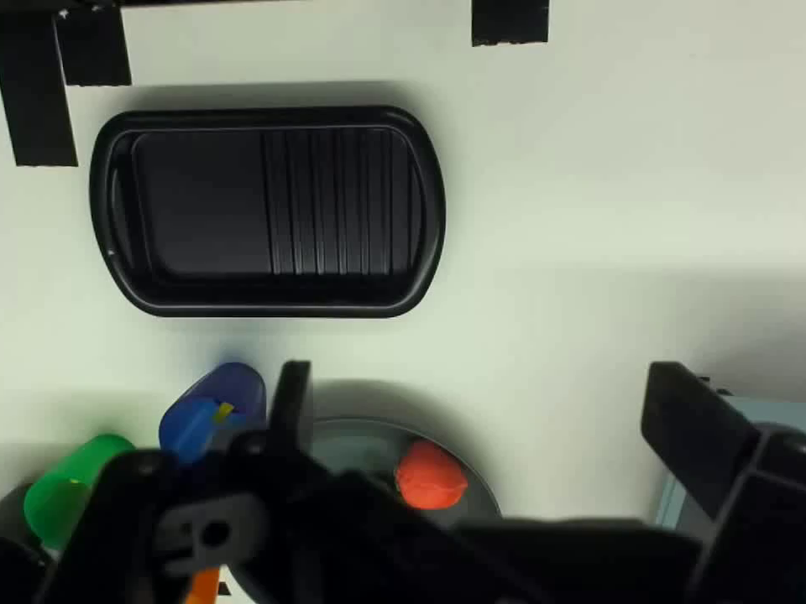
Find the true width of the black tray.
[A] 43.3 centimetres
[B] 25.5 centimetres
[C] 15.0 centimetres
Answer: [C] 15.0 centimetres
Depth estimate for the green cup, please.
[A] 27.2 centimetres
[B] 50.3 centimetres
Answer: [B] 50.3 centimetres
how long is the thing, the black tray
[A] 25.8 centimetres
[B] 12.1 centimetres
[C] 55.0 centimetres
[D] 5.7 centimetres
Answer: [A] 25.8 centimetres
